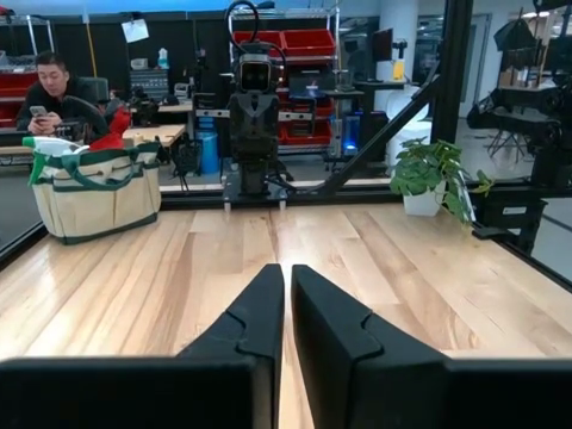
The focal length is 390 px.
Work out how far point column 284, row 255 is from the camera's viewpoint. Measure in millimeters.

562 millimeters

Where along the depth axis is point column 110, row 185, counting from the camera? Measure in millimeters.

586 millimeters

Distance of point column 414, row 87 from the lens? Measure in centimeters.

384.6 centimeters

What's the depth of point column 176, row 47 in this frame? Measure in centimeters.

459.7 centimeters

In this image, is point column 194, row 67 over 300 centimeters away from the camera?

Yes

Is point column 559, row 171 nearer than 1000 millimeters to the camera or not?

Yes

